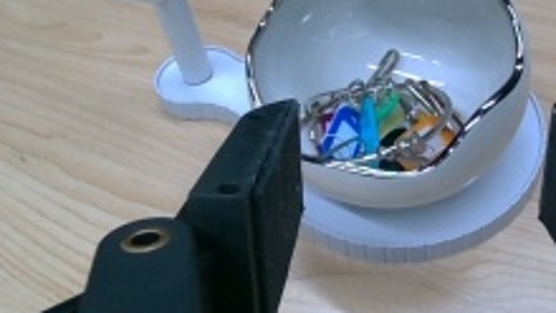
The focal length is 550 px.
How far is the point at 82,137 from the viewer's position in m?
0.387

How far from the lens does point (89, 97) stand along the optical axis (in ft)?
1.352

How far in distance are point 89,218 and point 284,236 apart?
27.4cm

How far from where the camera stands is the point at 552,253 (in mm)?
260

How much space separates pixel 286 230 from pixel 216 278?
0.017 meters

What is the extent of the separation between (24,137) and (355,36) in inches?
9.15

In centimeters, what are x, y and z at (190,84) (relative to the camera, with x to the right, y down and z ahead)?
(-5.6, -4.8, 37.9)

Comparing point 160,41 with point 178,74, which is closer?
point 178,74

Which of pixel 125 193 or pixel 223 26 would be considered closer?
pixel 125 193

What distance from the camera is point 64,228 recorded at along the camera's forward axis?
34.1 centimetres

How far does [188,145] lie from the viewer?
362 mm

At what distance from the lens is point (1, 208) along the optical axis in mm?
361

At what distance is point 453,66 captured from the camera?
0.299 metres

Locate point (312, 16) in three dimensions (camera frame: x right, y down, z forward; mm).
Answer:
(19, -76, 295)

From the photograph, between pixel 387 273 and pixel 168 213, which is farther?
pixel 168 213

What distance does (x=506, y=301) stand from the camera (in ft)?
0.825

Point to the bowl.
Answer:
(400, 64)
